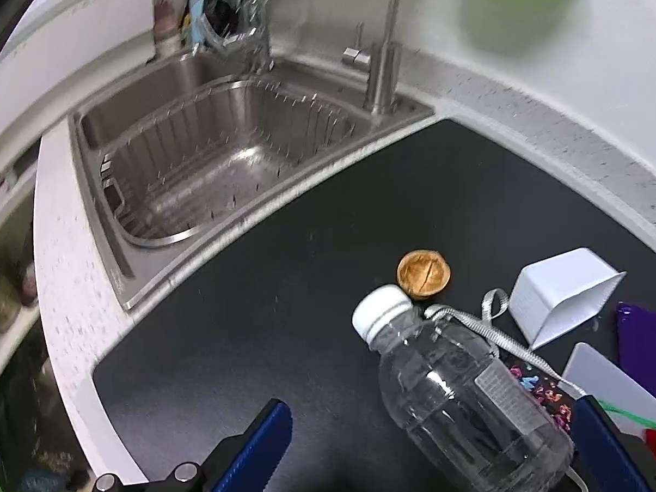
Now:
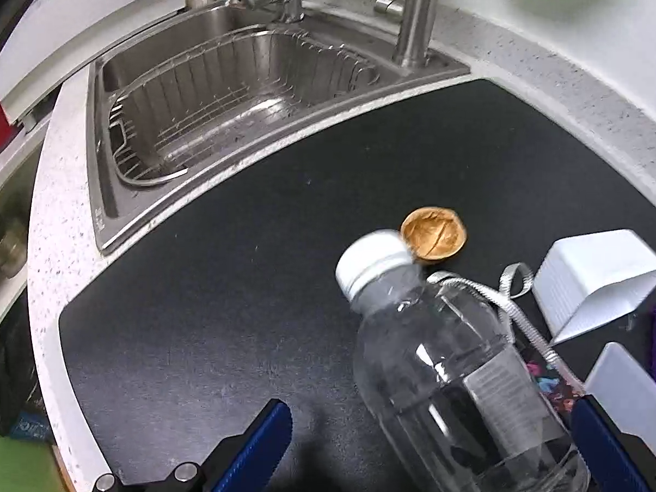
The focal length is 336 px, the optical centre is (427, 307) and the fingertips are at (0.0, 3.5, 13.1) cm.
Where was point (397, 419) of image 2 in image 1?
[421, 427]
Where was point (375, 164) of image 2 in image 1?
[364, 215]
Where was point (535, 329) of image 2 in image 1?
[514, 341]
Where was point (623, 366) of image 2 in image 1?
[592, 360]
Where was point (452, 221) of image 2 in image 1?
[437, 261]
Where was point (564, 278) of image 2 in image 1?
[532, 296]
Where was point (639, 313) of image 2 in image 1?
[603, 314]
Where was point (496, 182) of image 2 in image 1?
[468, 219]
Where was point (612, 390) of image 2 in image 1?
[586, 380]
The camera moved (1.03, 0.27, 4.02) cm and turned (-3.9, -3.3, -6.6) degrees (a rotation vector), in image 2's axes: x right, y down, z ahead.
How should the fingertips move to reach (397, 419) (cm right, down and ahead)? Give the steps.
Same point in image 1: (421, 427)
Lens distortion: small
Without the rotation = (421, 427) rotated by (3.9, 3.3, 6.6) degrees = (428, 401)
Parallax in x = 428 - 397 = 31 px
Pixels from centre = 428 - 427 = 1 px
Depth = (focal length · move right - pixels from centre · move ahead) / parallax = (336 · 1.03 - 1 · 4.02) / 31 = (346.08 - 4.02) / 31 = 342.06 / 31 = 11.0 cm
Right of the camera = (x - centre x) · depth / focal length = (397 - 427) · 11.0 / 336 = -1.0 cm
Down from the camera = (y - centre y) · depth / focal length = (419 - 307) · 11.0 / 336 = 3.7 cm
Offset = (right, down, depth) - fingertips = (-1.0, 3.7, 11.0) - (0.0, 3.5, 13.1) = (-1.0, 0.2, -2.1) cm
Would closing now pinch that exact spot? yes
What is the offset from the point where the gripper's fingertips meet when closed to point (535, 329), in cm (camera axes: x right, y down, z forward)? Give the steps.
Same point in image 1: (514, 341)
Lens distortion: small
Without the rotation = (514, 341) rotated by (3.9, 3.3, 6.6) degrees = (531, 329)
Parallax in x = 531 - 535 = -4 px, too small to triangulate
Estimated depth ≈ 17.5 cm
Right of the camera ≈ 5.8 cm
Down from the camera ≈ 1.2 cm
Offset = (right, down, depth) - fingertips = (5.8, 1.2, 17.5) - (0.0, 3.5, 13.1) = (5.8, -2.3, 4.4) cm
Would closing now pinch that exact spot? no
